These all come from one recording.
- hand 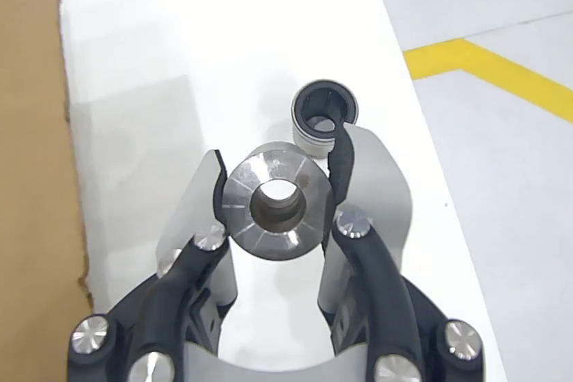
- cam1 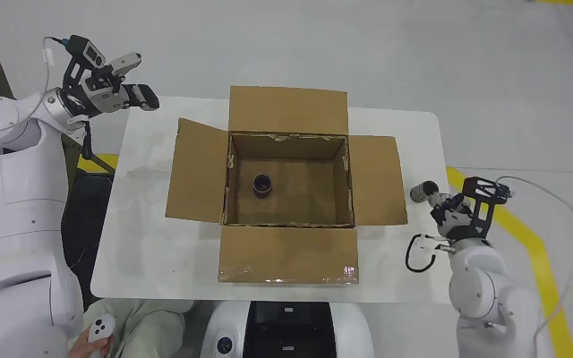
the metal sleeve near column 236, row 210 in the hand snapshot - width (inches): 1.4
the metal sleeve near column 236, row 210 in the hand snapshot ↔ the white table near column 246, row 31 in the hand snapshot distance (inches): 11.3
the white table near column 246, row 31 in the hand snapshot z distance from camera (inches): 13.7
